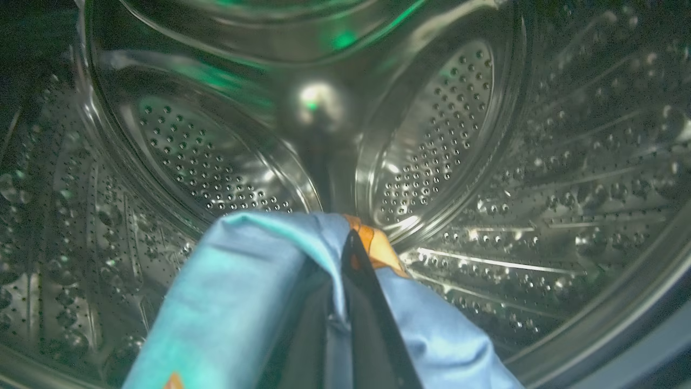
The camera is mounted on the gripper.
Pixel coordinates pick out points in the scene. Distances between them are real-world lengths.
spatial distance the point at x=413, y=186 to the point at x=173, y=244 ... 12 inches.
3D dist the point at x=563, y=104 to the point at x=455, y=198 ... 7 inches.
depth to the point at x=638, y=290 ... 5 inches.
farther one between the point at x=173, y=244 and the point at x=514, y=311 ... The point at x=173, y=244.
